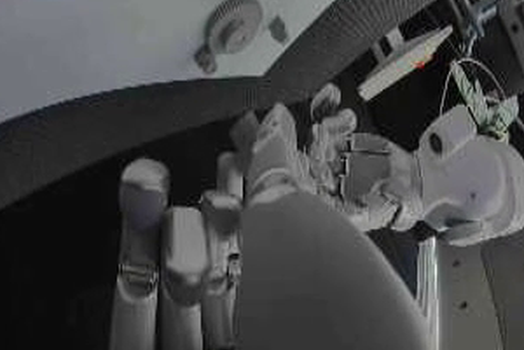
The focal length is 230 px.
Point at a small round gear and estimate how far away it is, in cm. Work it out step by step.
Pixel: (236, 20)
Endpoints: (210, 47), (257, 0)
Span in pixels = √((257 − 210)² + (47 − 0)²) = 66 px
True span ≈ 5.8 cm
Depth = focal length × true span ÷ span in pixels = 230 × 5.8 ÷ 66 = 20.2 cm
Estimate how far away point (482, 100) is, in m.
1.770
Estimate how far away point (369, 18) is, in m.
0.397
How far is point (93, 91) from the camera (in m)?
0.153
